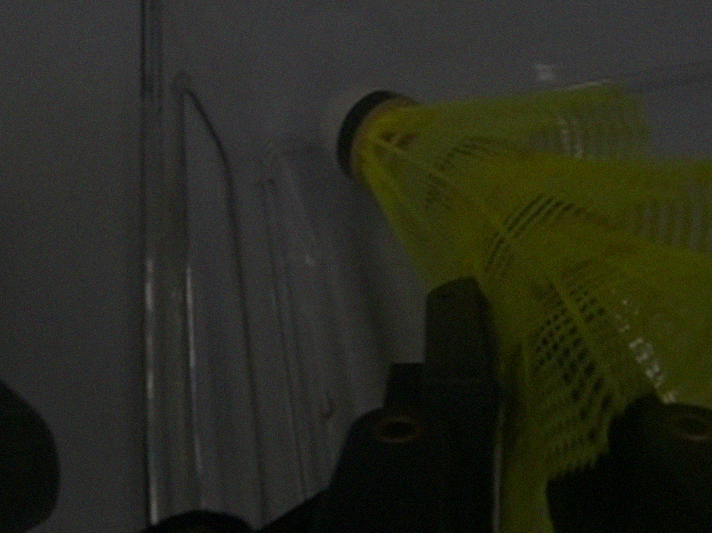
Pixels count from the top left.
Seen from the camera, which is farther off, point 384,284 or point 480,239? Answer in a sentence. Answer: Point 384,284 is more distant.
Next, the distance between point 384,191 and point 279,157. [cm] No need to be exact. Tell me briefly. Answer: approx 6 cm
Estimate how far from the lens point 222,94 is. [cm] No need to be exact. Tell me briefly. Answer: 20 cm from the camera.
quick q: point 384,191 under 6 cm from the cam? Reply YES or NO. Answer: NO
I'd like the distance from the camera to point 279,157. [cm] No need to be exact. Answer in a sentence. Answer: I'd say 19 cm.
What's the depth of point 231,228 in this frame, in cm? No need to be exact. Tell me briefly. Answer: Depth: 18 cm.
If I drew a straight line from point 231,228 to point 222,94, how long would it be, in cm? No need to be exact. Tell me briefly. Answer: roughly 5 cm
